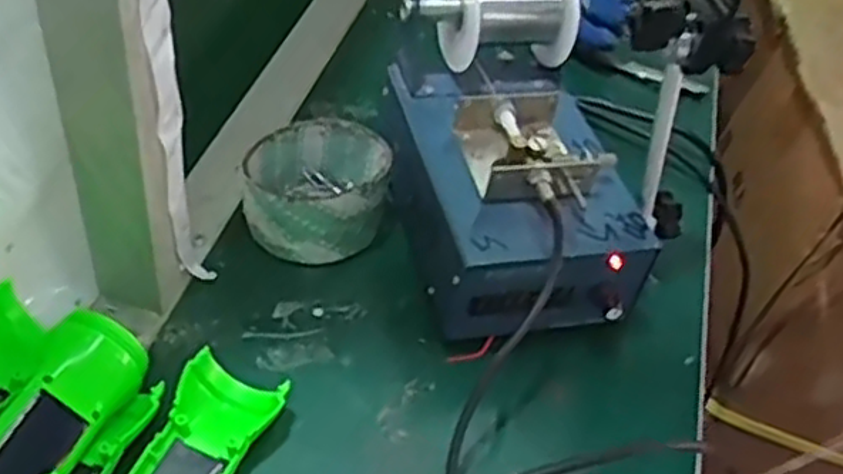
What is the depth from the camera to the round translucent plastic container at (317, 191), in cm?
53.8
